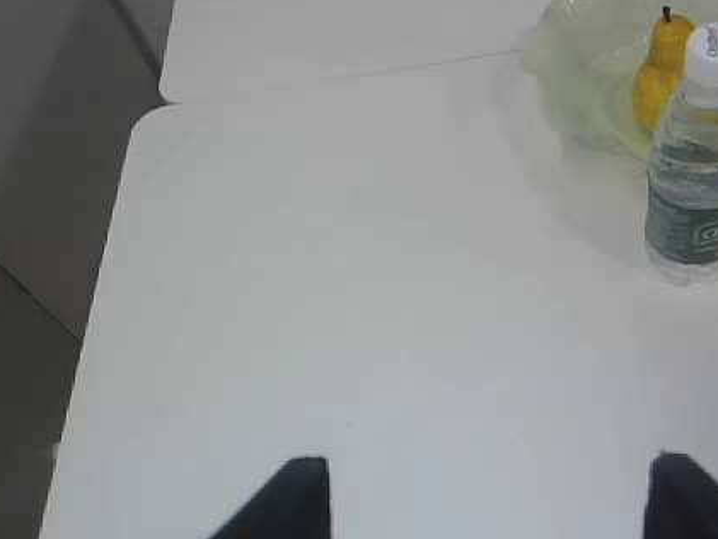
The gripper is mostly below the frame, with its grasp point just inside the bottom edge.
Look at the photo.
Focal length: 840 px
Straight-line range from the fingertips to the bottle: 37.7 centimetres.
